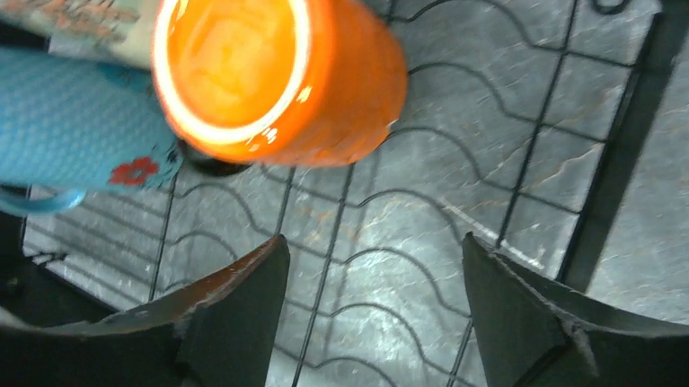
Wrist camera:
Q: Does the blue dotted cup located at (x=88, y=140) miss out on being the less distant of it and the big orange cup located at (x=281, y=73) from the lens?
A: yes
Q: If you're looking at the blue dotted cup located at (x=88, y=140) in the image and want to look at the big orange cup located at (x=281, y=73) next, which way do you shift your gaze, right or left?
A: right
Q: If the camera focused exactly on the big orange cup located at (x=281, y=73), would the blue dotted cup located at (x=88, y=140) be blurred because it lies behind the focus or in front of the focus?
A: behind the focus
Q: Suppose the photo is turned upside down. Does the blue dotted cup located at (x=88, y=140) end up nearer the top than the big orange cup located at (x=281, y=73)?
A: yes
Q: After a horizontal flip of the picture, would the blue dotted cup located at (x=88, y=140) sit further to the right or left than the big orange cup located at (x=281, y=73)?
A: right
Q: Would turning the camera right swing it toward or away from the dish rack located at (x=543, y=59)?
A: toward
